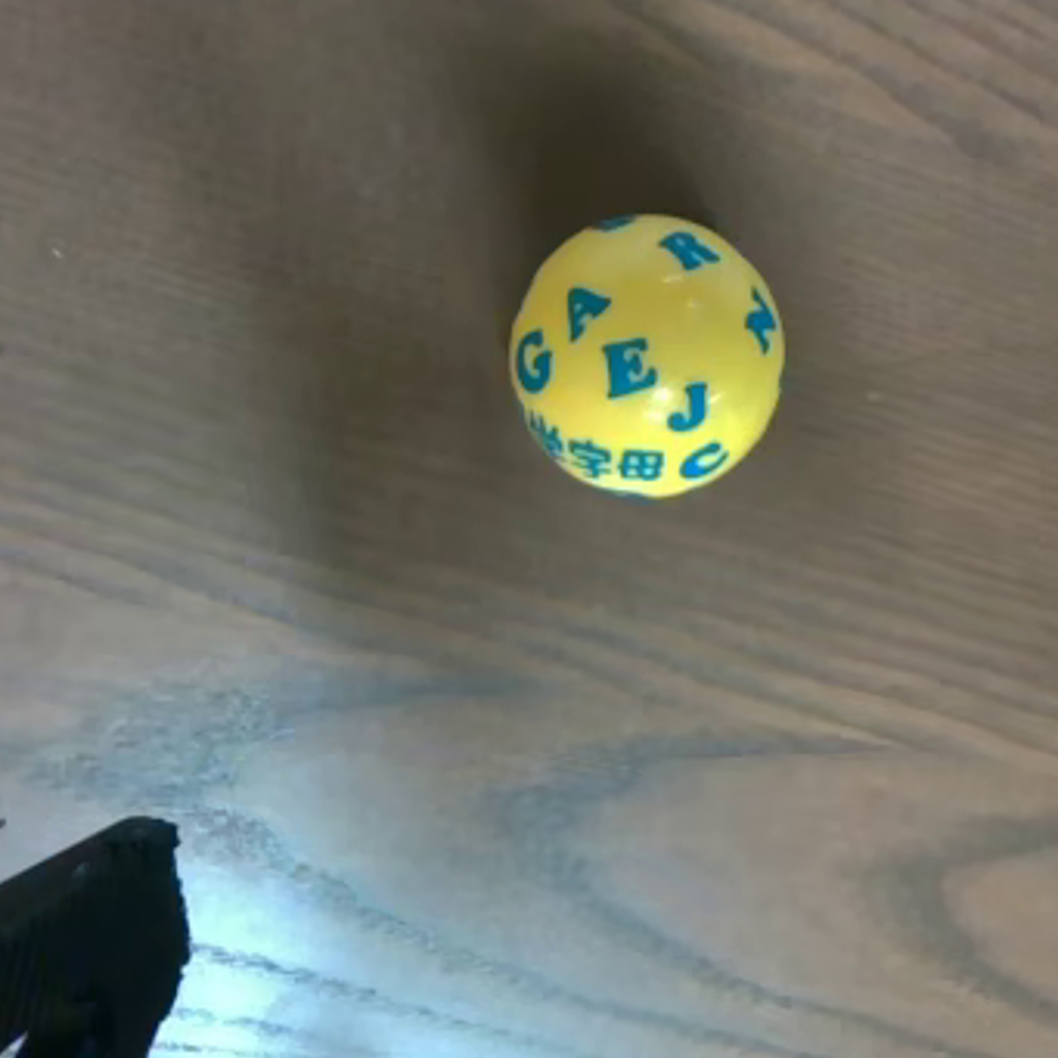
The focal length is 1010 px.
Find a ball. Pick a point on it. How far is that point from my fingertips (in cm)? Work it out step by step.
Where the fingertips would meet: at (638, 876), depth ≈ 9.5 cm
Ball: at (646, 330), depth ≈ 21.3 cm
Ahead = object depth - fingertip depth = 21.3 - 9.5 = 11.8 cm
Right of the fingertips ≈ 0.1 cm
Down from the fingertips ≈ -7.4 cm
Straight-line distance = √(ahead² + right² + down²) = √(11.8² + 0.1² + (-7.4)²) = 13.9 cm
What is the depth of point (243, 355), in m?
0.253
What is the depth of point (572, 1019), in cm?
26.2
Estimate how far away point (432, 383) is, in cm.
26.5
